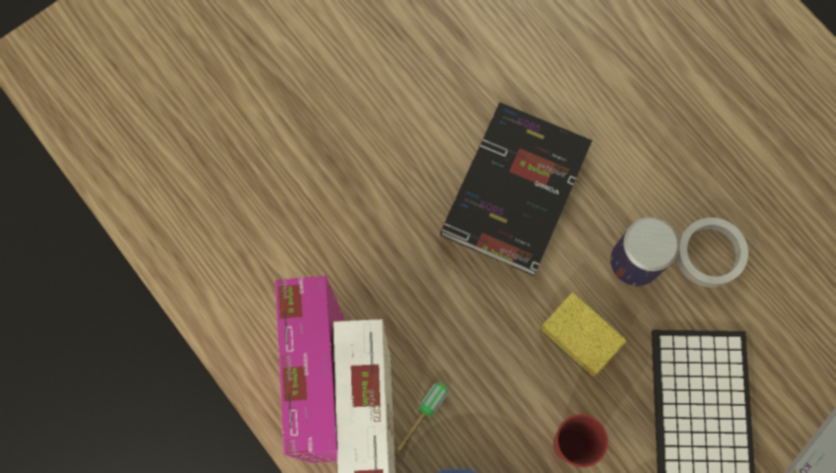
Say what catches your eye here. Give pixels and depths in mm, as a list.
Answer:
- box [308, 367]: 1124 mm
- book [516, 188]: 1454 mm

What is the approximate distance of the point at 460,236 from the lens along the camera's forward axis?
1.437 meters

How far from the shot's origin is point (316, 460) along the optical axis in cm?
131.1

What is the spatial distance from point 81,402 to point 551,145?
44.20 inches

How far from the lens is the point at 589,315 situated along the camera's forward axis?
4.577 ft

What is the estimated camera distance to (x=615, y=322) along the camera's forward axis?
1.432 meters

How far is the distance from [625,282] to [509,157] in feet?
0.803

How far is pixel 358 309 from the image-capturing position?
143.8 cm

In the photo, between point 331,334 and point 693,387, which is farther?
point 693,387

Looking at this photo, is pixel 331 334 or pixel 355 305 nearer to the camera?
pixel 331 334

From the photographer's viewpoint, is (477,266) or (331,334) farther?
(477,266)

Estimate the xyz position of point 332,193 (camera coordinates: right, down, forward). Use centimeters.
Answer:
(-12.5, -6.3, 148.1)

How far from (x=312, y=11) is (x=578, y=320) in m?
0.622

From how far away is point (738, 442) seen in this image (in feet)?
4.506

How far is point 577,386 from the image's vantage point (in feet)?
4.626

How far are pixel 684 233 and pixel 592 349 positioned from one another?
0.220 m

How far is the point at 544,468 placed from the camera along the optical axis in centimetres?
138.3

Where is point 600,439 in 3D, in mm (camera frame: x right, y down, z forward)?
(237, 262, 1310)
